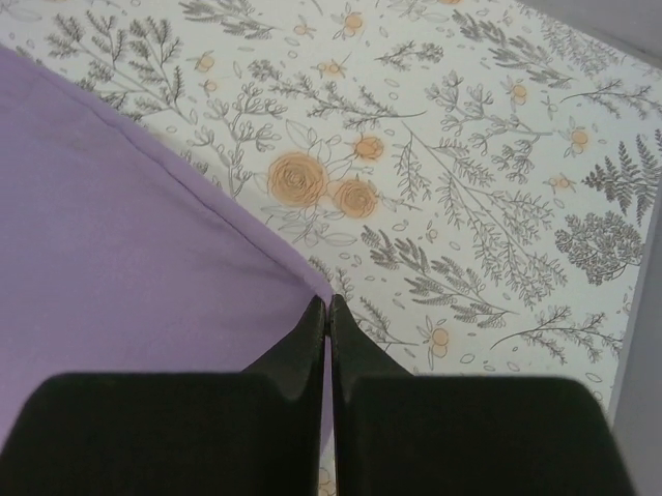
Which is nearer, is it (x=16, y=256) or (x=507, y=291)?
(x=16, y=256)

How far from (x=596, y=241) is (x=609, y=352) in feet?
0.251

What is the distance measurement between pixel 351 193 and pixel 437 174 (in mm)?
63

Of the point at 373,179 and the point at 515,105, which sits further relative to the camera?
the point at 515,105

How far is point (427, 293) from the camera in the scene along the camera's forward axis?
0.260 metres

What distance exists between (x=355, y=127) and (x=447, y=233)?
3.79 inches

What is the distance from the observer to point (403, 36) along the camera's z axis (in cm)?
31.2

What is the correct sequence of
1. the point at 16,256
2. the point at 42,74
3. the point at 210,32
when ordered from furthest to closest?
the point at 210,32, the point at 42,74, the point at 16,256

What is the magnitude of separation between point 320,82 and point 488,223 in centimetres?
15.4

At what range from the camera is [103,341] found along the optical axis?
0.221 meters

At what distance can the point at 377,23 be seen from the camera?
1.023 ft

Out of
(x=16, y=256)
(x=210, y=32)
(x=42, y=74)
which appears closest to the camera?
(x=16, y=256)

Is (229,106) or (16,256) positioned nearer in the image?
(16,256)

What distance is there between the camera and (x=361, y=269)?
0.847 ft

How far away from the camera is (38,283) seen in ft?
0.739

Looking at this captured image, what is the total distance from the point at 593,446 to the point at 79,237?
26.3 centimetres

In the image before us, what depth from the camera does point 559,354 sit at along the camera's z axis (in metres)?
0.260

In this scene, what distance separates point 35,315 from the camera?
0.723 ft

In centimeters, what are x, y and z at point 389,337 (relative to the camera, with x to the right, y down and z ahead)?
(3.6, 5.5, 24.9)

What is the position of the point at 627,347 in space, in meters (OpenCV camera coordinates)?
(0.199, 0.067, 0.268)

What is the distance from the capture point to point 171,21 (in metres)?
0.288

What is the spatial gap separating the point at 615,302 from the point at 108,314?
0.324m

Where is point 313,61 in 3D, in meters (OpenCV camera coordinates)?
(-0.013, -0.135, 0.295)
